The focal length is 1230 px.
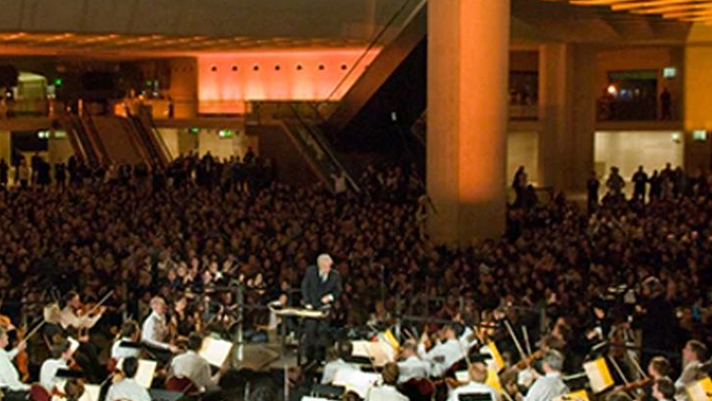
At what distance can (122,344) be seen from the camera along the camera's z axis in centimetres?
1434

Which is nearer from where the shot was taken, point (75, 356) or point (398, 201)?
point (75, 356)

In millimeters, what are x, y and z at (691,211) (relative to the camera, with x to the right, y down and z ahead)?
(6871, 236, 26083)

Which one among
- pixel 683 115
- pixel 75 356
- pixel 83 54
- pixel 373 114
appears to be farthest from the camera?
pixel 83 54

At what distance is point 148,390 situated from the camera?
12617 millimetres

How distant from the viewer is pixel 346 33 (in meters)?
45.7

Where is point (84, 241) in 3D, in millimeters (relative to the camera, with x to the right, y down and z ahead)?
(-4992, 754, 22335)

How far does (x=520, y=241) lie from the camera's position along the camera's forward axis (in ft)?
72.9

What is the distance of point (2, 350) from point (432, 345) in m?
5.15

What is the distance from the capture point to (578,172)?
137 ft

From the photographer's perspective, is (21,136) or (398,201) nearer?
(398,201)

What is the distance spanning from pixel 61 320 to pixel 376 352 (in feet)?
14.7

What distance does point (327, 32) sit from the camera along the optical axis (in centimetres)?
4523

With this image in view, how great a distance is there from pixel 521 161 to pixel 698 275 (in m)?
30.3

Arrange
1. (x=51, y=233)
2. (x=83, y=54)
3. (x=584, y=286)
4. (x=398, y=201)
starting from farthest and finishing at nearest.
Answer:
(x=83, y=54) → (x=398, y=201) → (x=51, y=233) → (x=584, y=286)

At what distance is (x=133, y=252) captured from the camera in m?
20.4

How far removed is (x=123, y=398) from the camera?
12031 millimetres

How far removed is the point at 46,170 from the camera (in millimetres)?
39929

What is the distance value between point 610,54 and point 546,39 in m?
9.50

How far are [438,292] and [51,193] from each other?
13959 millimetres

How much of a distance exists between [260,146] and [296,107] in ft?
7.72

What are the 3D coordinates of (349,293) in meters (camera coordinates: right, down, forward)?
(-0.11, 1.43, 18.97)
